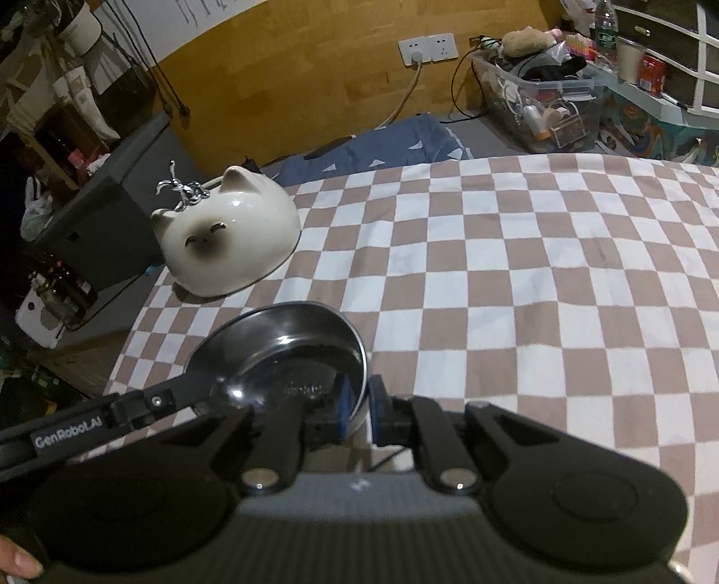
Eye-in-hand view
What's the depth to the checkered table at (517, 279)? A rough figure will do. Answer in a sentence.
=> The distance between the camera and the checkered table at (517, 279) comes out to 268 millimetres.
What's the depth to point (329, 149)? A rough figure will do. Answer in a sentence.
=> The distance between the camera and point (329, 149) comes out to 935 millimetres.
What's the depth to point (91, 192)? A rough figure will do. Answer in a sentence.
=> The distance between the camera and point (91, 192) comes out to 674 millimetres.
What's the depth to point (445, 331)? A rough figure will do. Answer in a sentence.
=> The distance between the camera and point (445, 331) comes out to 262 millimetres.
